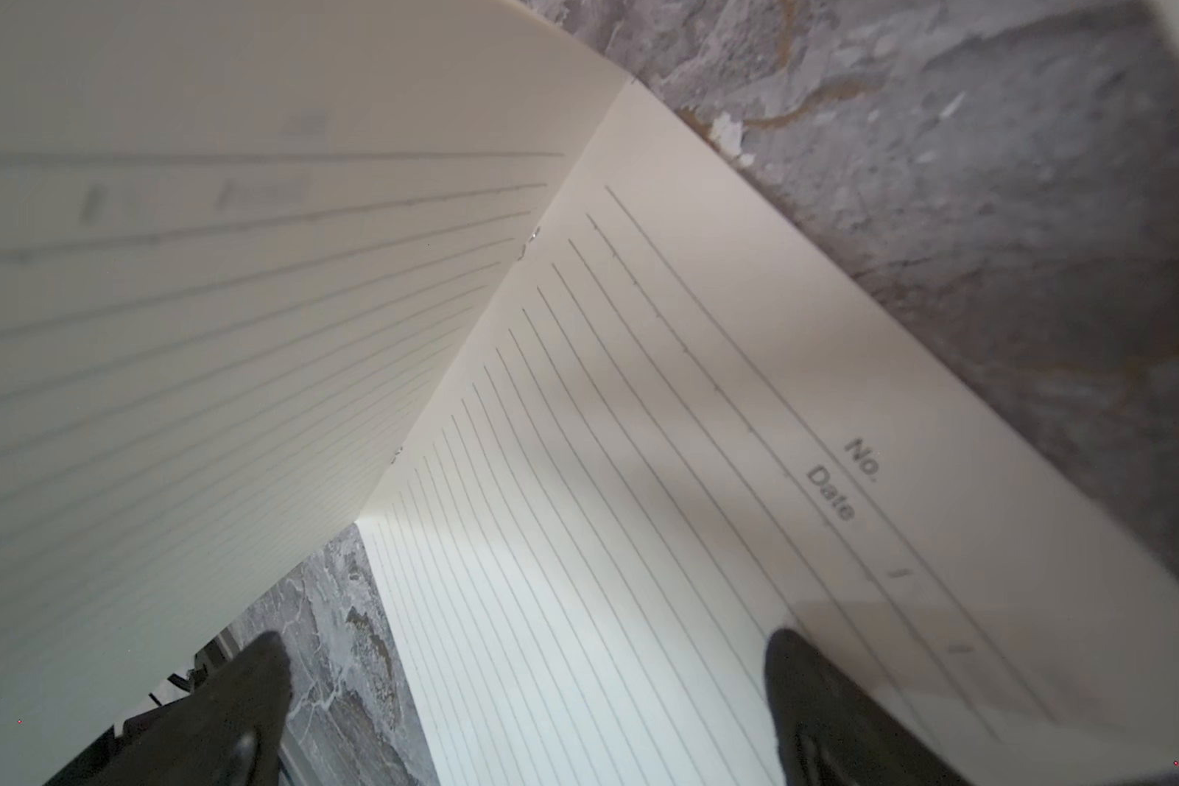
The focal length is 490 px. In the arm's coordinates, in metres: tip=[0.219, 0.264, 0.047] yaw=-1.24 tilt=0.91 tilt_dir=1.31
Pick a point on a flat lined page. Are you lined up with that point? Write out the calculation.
Flat lined page: at (618, 479)
Going straight down, the gripper lands at: (647, 603)
Error right in the image ≈ -0.009 m
Error up in the image ≈ 0.027 m
Image right, in the arm's axes = (cos(yaw), sin(yaw)) = (cos(-1.24), sin(-1.24)) = (0.325, -0.946)
Image up, in the arm's axes = (-sin(yaw), cos(yaw)) = (0.946, 0.325)
Move = error right * image right + error up * image up = -0.009 * (0.325, -0.946) + 0.027 * (0.946, 0.325) = (0.023, 0.017) m
New position = tip + move = (0.219, 0.264) + (0.023, 0.017) = (0.242, 0.281) m
Length of the move = sqrt(0.023^2 + 0.017^2) = 0.029 m
Lined up (within 0.02 m)? 0.029 >= 0.02, so no
